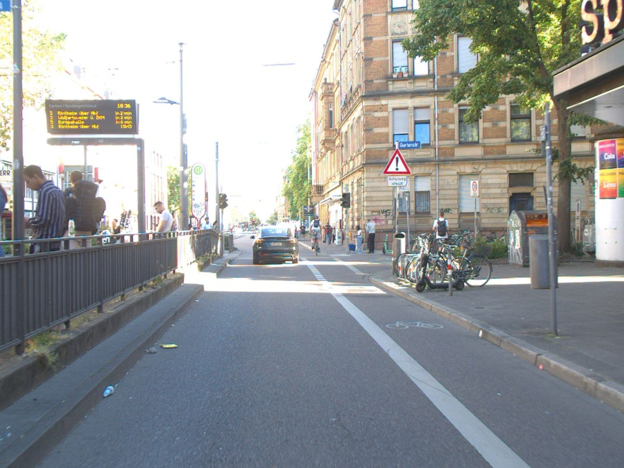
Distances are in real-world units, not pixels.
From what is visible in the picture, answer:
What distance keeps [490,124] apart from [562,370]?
31909 millimetres

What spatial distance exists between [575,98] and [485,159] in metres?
27.8

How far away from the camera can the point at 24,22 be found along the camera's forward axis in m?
6.38

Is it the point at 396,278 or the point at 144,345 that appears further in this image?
the point at 396,278

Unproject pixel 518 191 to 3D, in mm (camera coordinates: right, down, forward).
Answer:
(11355, -2229, 37682)

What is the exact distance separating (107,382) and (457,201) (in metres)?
33.4

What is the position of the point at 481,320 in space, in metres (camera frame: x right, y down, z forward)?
(2.54, 1.23, 10.24)

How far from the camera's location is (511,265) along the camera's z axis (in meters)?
23.1

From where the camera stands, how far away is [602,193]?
21511 mm

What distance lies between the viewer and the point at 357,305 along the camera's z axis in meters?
13.3

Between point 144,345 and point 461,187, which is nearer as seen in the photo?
point 144,345

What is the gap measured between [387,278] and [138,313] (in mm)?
10307

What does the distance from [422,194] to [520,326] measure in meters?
29.9

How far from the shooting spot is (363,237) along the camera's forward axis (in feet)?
118

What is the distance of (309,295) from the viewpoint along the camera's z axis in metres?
15.4

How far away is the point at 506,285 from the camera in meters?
15.6

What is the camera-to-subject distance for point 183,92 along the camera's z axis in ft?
64.7

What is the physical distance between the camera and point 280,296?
49.5ft

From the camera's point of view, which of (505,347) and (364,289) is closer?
(505,347)

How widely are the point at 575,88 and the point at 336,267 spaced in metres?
14.7

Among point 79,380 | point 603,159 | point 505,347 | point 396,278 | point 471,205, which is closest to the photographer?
point 79,380

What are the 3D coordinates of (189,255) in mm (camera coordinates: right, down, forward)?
(-3352, 553, 18440)

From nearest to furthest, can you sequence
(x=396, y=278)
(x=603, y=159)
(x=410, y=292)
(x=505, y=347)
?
(x=505, y=347) < (x=410, y=292) < (x=396, y=278) < (x=603, y=159)
